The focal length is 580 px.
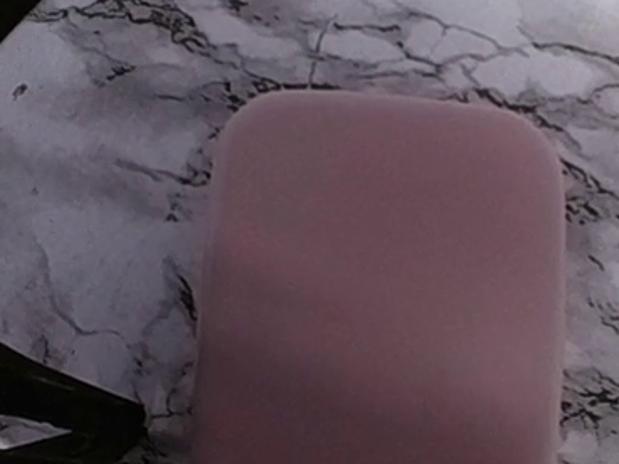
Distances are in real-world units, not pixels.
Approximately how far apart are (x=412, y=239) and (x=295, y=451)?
0.143 feet

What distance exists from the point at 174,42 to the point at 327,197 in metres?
0.074

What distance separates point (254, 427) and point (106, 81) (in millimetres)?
101

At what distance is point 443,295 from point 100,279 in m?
0.086

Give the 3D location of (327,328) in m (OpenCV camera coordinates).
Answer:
(0.003, 0.017, 0.101)

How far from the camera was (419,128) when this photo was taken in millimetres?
108

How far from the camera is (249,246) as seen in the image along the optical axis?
10.5 cm

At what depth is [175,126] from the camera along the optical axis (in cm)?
14.4

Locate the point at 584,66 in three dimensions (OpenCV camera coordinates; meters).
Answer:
(0.072, -0.045, 0.138)

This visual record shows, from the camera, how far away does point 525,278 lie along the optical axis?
101mm

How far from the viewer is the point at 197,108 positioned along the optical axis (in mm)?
145

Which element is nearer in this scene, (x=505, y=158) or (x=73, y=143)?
(x=505, y=158)

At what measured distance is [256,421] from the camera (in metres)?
0.099

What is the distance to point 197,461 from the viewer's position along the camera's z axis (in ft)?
0.326

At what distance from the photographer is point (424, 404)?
9.8 cm

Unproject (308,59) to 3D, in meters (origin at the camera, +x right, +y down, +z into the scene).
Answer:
(-0.001, -0.044, 0.145)

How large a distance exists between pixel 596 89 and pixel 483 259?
0.071 metres

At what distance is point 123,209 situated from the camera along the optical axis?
0.142 meters

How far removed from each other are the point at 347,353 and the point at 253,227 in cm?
2.8

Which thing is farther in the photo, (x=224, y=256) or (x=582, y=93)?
(x=582, y=93)

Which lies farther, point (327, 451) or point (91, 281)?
point (91, 281)
